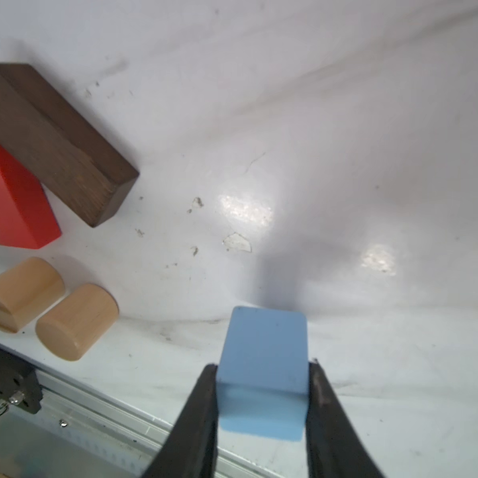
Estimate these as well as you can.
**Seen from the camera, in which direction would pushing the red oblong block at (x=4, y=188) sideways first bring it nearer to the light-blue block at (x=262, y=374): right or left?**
Right

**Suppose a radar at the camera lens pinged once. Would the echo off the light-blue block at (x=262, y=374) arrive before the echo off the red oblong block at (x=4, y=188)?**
Yes

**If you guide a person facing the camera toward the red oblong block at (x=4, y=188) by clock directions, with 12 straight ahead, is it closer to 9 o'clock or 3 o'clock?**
3 o'clock

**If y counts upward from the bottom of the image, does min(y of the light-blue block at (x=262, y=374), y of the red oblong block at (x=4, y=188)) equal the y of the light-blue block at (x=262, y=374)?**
Yes

